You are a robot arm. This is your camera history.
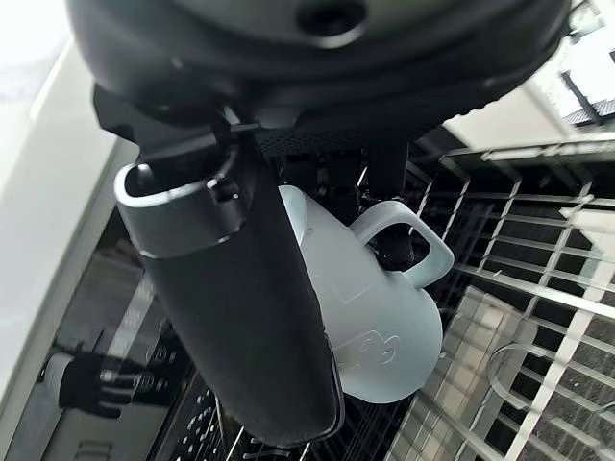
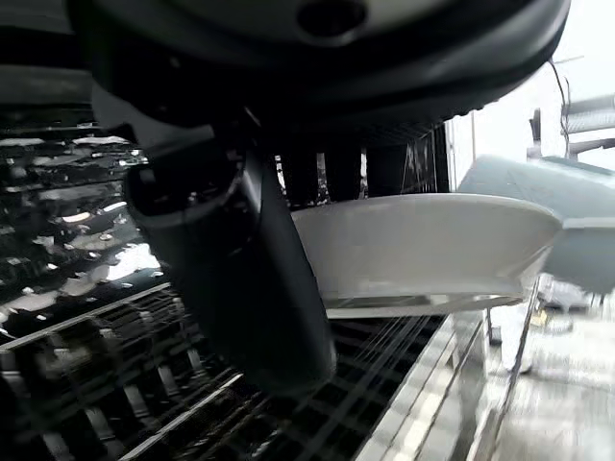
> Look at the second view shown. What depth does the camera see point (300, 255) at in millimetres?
72
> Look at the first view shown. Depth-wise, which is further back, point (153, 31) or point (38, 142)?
point (38, 142)
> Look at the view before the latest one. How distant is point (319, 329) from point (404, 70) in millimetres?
58
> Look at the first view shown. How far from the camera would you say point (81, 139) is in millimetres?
157
